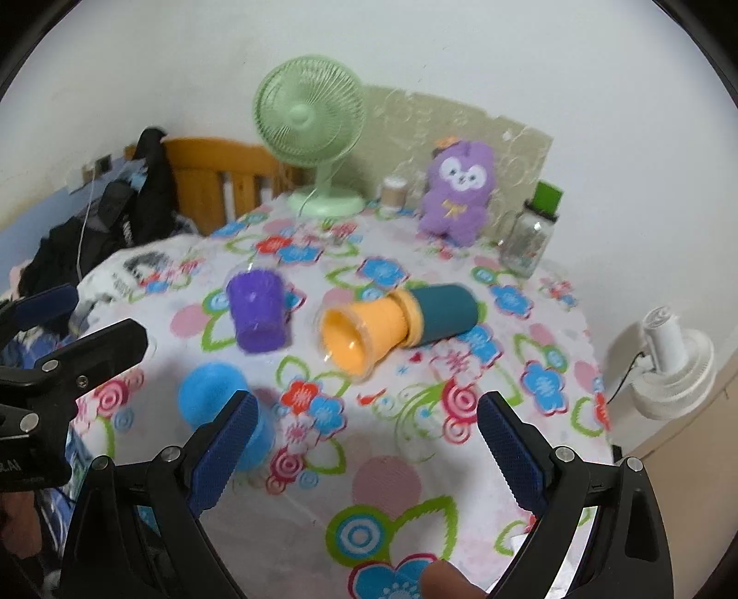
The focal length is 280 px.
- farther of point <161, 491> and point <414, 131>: point <414, 131>
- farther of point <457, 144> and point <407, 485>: point <457, 144>
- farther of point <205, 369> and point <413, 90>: point <413, 90>
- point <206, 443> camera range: 7.2 centimetres
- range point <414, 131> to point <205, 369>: 60.0 centimetres
